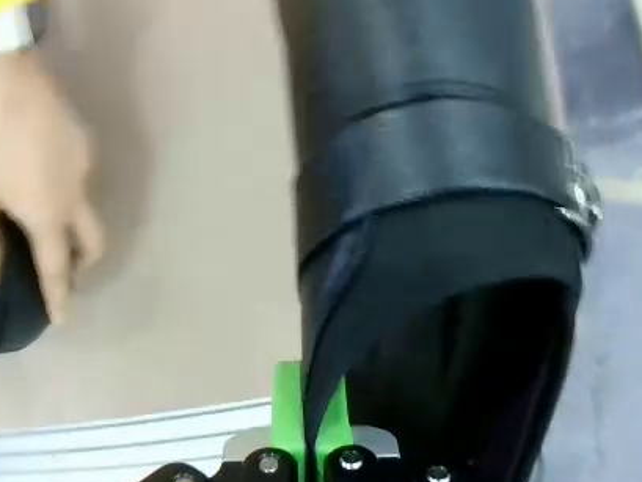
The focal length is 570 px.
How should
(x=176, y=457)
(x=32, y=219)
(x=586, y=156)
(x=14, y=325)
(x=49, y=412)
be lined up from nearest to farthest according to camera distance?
(x=32, y=219) < (x=14, y=325) < (x=49, y=412) < (x=176, y=457) < (x=586, y=156)

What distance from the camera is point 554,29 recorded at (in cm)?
118.1

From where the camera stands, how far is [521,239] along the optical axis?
0.105 meters

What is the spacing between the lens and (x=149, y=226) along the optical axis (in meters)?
0.419

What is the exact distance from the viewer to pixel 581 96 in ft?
3.982

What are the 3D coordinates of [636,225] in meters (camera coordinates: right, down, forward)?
(0.788, -0.038, 1.274)

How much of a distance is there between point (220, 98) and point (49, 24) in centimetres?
15.1

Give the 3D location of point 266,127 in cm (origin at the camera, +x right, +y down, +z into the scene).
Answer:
(-3.9, -8.0, 39.6)

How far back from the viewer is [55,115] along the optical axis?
0.306 m

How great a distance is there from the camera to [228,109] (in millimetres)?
393

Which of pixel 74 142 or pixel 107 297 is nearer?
pixel 74 142

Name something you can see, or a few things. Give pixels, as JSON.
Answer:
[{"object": "shoe", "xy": [427, 162]}]

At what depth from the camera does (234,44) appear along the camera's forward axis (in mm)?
381

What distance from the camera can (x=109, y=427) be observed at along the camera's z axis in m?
0.630

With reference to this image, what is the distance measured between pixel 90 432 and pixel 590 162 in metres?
1.190

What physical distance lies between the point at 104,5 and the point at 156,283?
217mm

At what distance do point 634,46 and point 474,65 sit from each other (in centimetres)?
134.6

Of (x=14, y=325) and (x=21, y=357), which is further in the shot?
(x=21, y=357)
